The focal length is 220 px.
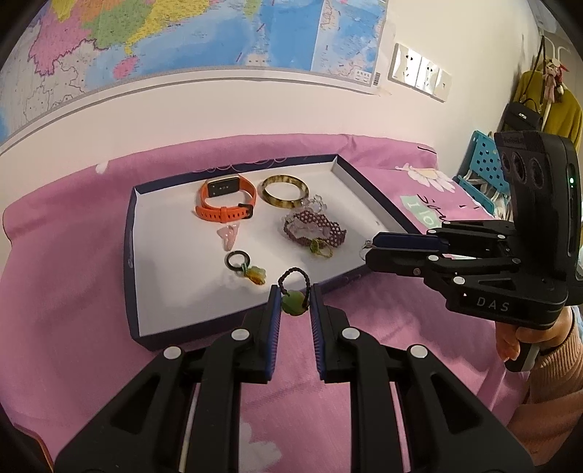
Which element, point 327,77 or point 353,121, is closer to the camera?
point 327,77

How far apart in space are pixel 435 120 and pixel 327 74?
390 millimetres

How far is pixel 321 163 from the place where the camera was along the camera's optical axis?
0.330m

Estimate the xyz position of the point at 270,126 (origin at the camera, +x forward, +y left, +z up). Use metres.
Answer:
(0.331, 0.038, 0.175)

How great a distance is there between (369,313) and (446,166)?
762 millimetres

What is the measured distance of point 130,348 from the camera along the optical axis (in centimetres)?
12.5

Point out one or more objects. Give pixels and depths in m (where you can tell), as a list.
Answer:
- dark blue tray [128, 255]: 0.157 m
- orange sleeve [547, 382]
- yellow charm [243, 265]: 0.190 m
- blue perforated crate [481, 171]: 0.634 m
- amber bangle [285, 190]
- orange watch band [226, 202]

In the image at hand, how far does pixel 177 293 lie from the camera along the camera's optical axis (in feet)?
0.551

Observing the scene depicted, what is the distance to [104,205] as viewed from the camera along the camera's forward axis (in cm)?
23.4

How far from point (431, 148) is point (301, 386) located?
0.665 meters

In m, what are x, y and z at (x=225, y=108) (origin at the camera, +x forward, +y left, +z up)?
(0.279, 0.100, 0.184)

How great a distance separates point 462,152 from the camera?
65.9 cm

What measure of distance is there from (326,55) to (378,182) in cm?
23.4

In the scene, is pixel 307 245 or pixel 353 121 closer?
pixel 307 245

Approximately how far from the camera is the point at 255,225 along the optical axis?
239 millimetres

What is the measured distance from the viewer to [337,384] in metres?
0.139

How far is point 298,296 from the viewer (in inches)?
4.79

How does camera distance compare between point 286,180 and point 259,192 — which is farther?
point 286,180
